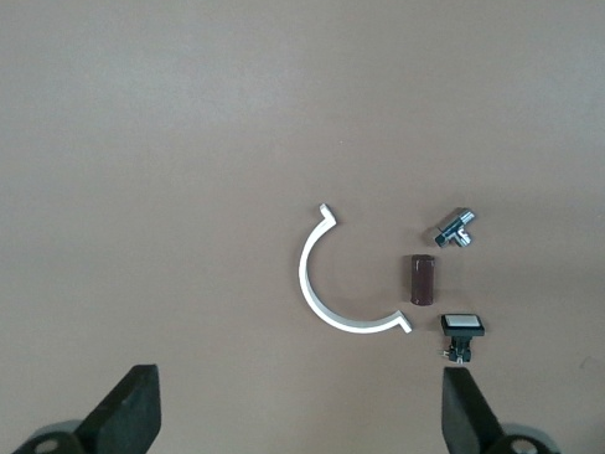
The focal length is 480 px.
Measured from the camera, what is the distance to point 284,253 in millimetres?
641

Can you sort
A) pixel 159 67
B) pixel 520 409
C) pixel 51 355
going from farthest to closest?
pixel 51 355
pixel 520 409
pixel 159 67

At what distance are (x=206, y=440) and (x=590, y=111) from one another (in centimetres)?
68.3

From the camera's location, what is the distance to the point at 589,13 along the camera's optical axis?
21.49 inches

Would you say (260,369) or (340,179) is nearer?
(340,179)

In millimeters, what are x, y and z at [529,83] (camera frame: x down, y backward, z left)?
(-176, -569, -280)

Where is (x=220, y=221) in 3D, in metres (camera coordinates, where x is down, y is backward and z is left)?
(-0.008, -0.642, 0.108)

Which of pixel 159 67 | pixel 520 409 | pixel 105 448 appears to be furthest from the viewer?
pixel 520 409

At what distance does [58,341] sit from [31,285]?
3.42 inches

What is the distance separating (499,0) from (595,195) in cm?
27.2

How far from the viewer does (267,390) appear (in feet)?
2.236

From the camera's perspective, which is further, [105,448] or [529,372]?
[529,372]

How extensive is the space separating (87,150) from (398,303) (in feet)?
1.497

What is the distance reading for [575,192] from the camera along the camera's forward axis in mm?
588

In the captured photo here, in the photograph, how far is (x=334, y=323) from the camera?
0.633 m

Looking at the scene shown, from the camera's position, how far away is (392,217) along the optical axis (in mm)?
617

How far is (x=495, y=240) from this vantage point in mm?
610

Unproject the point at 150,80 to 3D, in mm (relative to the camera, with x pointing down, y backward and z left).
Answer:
(-187, -615, 192)

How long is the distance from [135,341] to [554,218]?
0.588m

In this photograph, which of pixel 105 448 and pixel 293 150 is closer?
pixel 105 448

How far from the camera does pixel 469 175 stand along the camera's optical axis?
597 mm

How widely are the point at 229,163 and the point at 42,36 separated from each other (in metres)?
0.285

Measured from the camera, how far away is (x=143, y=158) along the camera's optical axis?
0.635 m
